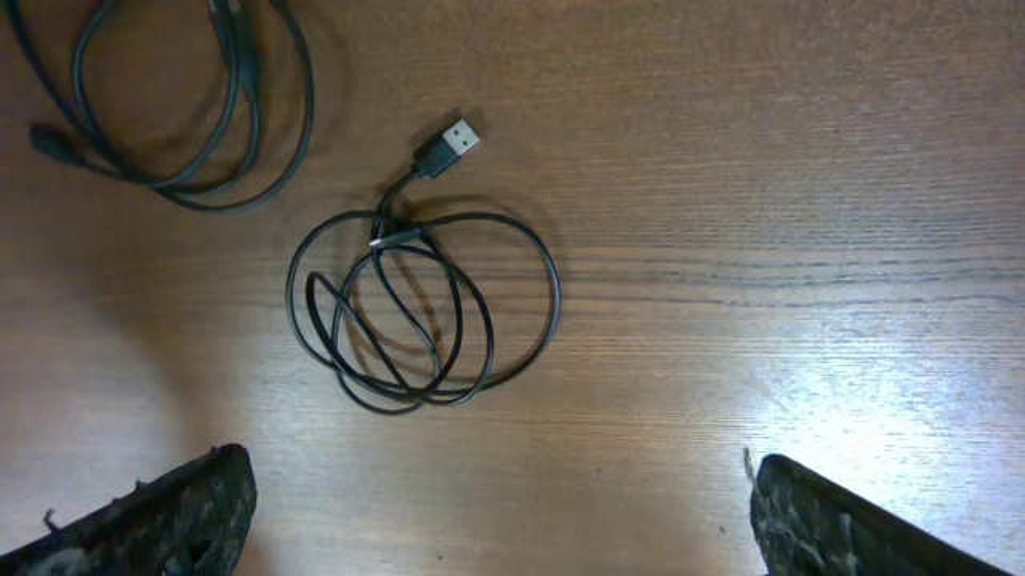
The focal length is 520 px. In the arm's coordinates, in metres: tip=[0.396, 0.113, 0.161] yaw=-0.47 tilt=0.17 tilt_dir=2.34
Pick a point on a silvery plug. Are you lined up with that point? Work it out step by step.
Silvery plug: at (457, 143)
Where the gripper would land: (565, 233)
Gap right in the picture ≈ -0.051 m
Gap up in the picture ≈ 0.041 m
Picture right, in the arm's axes = (cos(yaw), sin(yaw)) = (cos(-0.47), sin(-0.47)) = (0.892, -0.453)
Picture up, in the arm's axes = (-sin(yaw), cos(yaw)) = (0.453, 0.892)
Move = gap right × picture right + gap up × picture up = -0.051 × (0.892, -0.453) + 0.041 × (0.453, 0.892) = (-0.027, 0.060) m
Goal = tip + move = (0.396, 0.113) + (-0.027, 0.060) = (0.369, 0.173) m
Distance to move = √((-0.027)² + 0.060²) = 0.066 m
Lined up (within 0.02 m)? 0.066 ≥ 0.02, so no
